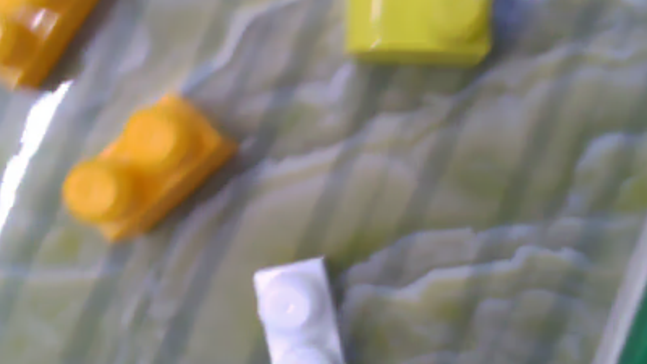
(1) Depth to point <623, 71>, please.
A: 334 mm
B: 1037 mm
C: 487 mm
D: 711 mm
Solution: A
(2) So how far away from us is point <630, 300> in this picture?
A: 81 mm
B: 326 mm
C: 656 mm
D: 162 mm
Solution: B
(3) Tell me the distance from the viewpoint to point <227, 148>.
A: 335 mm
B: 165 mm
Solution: A
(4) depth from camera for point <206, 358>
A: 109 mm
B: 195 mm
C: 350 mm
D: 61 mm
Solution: C
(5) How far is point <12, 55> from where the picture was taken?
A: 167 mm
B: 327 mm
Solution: B
